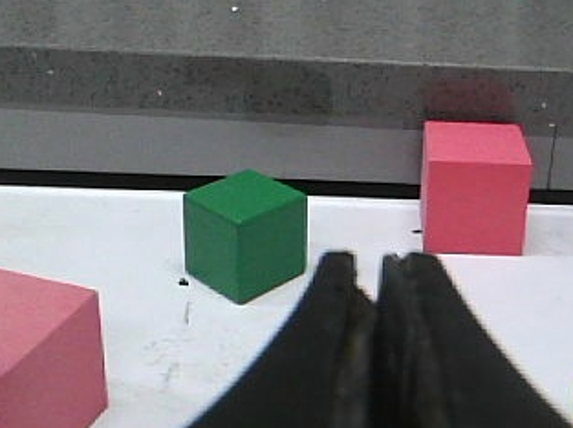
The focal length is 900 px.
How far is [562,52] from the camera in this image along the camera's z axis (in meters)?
0.569

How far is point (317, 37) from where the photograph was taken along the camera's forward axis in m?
0.592

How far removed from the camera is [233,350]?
0.452 meters

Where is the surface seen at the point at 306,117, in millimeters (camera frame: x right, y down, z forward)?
(13, -62, 578)

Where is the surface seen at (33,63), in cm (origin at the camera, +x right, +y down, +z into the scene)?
(-15.6, -9.5, 57.6)

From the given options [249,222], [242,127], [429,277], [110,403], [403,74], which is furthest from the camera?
[242,127]

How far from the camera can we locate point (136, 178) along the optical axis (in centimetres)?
61.8

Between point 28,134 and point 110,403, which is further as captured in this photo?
point 28,134

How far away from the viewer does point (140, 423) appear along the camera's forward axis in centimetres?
40.7

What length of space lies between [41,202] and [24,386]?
255 mm

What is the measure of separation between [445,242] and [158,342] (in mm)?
174

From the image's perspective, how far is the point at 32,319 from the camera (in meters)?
0.372

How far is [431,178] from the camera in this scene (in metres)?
0.505

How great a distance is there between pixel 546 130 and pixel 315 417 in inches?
20.20

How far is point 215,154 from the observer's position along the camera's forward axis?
1.974 ft

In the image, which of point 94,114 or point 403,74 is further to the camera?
point 94,114

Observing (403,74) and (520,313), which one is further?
(403,74)

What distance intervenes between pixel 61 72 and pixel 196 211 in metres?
0.159

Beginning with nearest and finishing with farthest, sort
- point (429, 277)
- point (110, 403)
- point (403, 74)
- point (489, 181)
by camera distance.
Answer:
point (429, 277) → point (110, 403) → point (489, 181) → point (403, 74)

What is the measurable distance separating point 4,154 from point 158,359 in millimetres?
237

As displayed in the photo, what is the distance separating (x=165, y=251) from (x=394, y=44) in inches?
7.77

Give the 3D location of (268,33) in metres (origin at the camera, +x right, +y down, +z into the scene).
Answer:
(-0.013, -0.121, 0.599)

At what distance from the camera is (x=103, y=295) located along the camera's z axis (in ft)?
1.630
